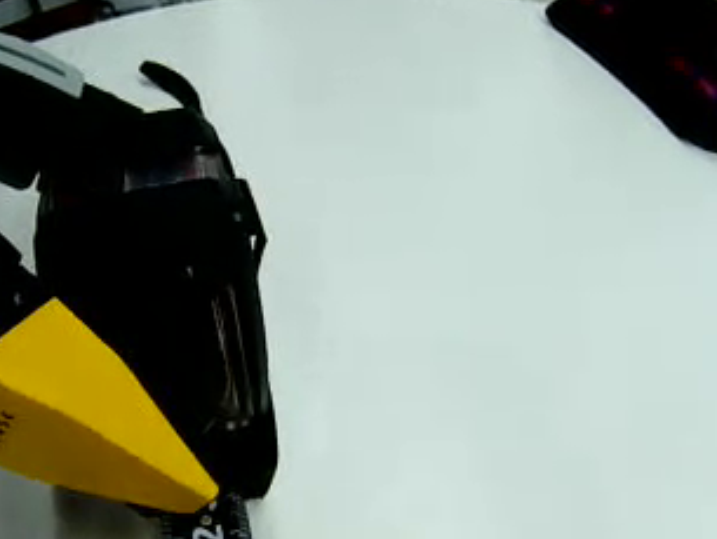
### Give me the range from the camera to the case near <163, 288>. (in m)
About 0.103 meters.

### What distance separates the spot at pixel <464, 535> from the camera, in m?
The spot at pixel <464, 535> sits about 0.129 meters away.

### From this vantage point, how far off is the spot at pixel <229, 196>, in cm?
11.0 centimeters or so.

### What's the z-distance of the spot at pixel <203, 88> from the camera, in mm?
Maybe 294 millimeters.

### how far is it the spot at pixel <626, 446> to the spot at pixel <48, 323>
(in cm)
Somewhere around 18.0 centimeters.

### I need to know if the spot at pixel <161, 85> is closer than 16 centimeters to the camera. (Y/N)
N

